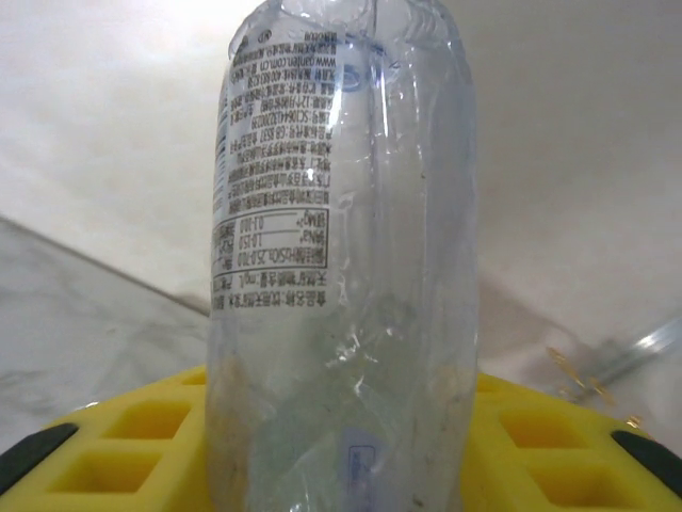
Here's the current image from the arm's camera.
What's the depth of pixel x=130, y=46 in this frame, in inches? Estimated at 16.2 inches.
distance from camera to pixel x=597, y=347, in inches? Close to 30.7 inches.
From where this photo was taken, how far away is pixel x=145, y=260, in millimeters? Looks like 570 millimeters.
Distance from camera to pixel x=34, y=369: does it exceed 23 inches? nope
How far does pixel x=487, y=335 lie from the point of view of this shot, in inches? Somewhere near 28.6 inches.
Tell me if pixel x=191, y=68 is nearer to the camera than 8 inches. nope
